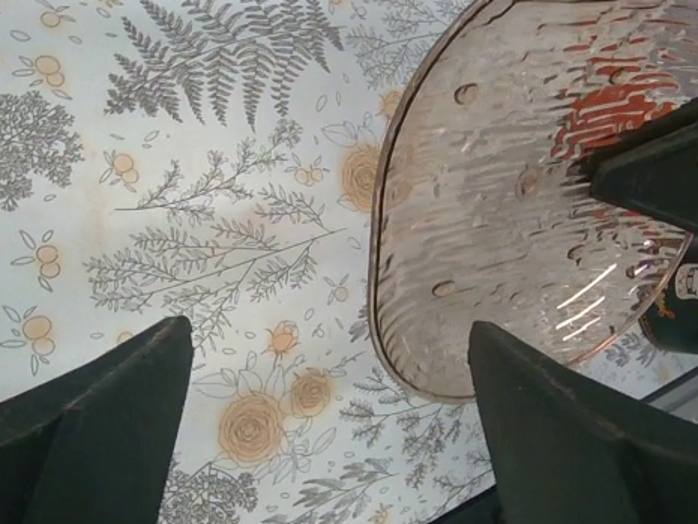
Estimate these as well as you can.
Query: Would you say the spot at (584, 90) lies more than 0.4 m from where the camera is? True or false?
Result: False.
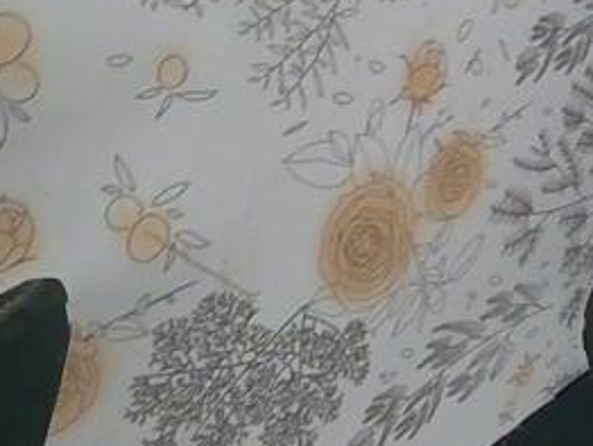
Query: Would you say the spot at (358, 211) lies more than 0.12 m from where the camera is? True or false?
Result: True.
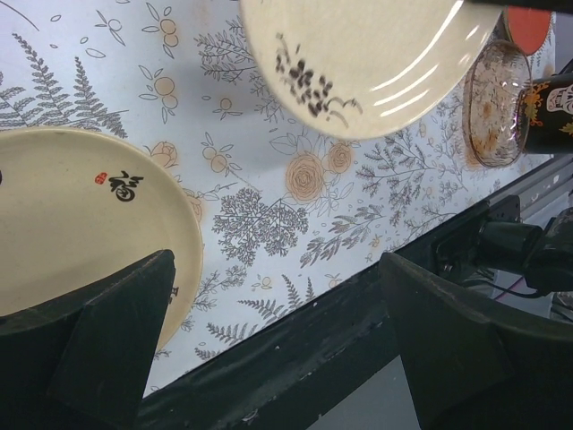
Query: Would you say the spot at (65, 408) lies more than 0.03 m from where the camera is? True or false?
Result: True.
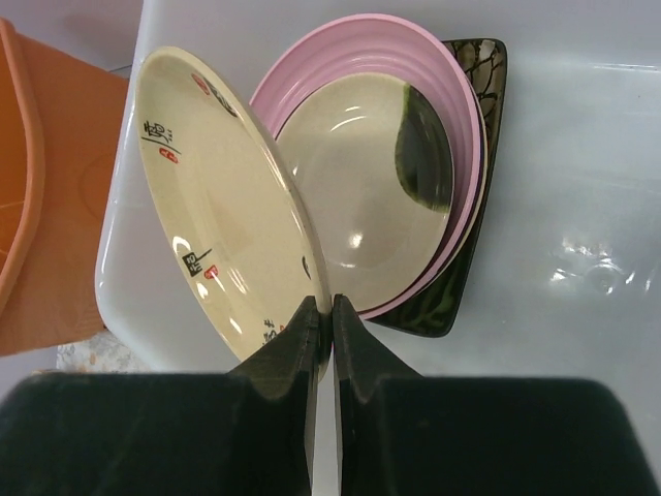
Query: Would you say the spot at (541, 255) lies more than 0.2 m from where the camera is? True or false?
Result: True.
